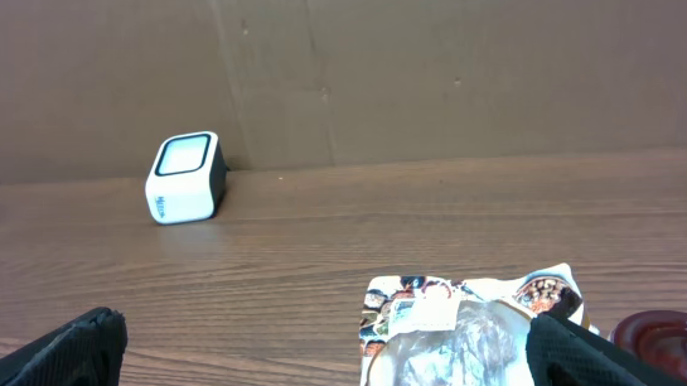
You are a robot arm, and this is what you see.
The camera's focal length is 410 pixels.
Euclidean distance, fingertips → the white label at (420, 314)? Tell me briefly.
roughly 7.9 inches

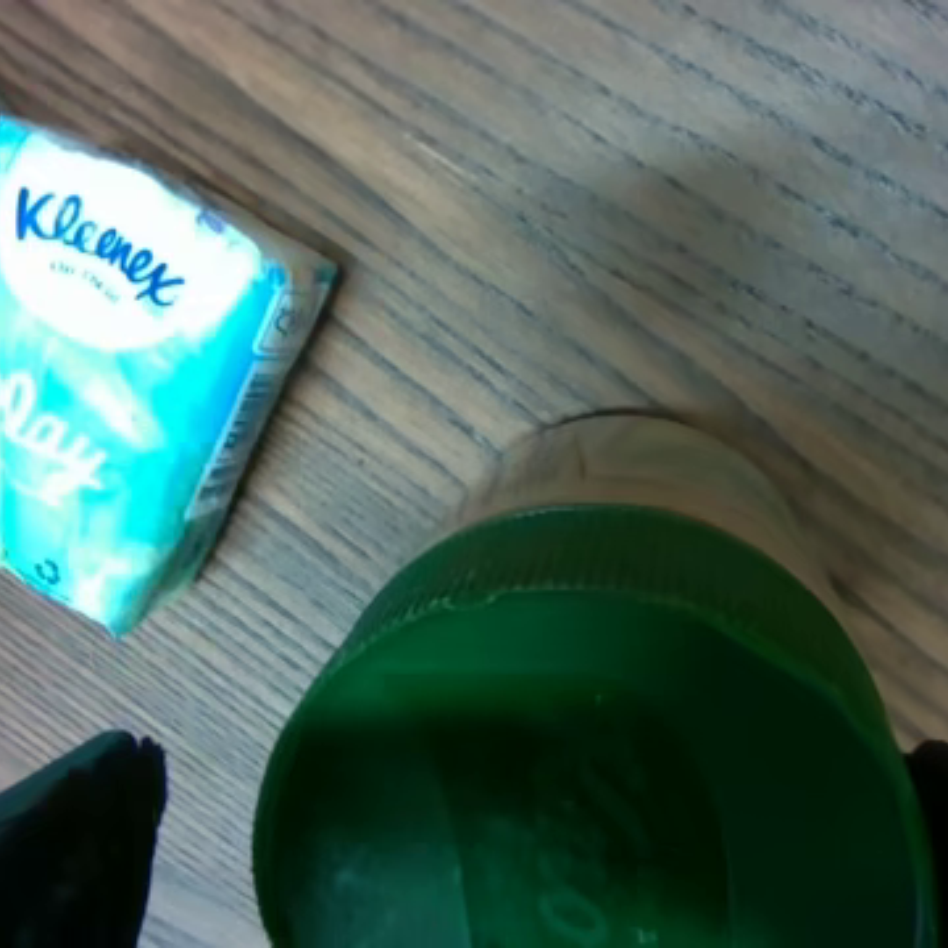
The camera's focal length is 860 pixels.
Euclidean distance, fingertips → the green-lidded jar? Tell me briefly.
roughly 0.8 inches

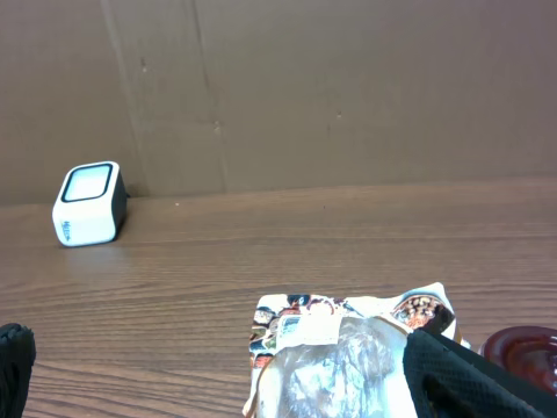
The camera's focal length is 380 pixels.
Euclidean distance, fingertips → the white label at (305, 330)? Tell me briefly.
roughly 7.8 inches

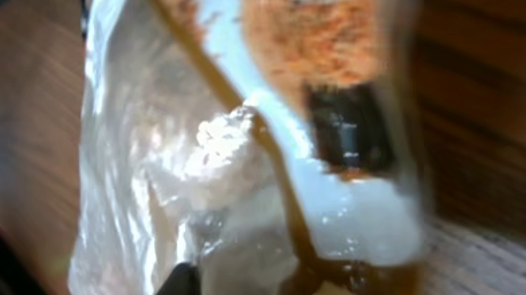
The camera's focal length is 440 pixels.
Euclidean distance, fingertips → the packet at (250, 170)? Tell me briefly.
roughly 1.0 inches

